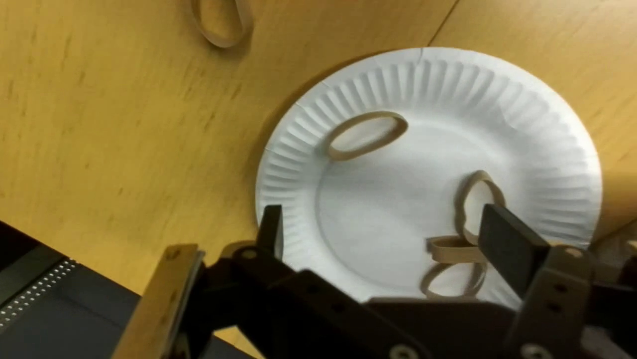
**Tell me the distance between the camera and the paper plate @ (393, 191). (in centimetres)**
26.4 centimeters

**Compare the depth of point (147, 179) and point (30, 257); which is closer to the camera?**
point (147, 179)

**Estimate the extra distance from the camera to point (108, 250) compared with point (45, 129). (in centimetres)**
4.6 centimeters

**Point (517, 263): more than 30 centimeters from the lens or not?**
no

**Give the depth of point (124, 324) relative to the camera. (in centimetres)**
38.3 centimeters

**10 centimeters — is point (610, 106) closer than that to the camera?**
no

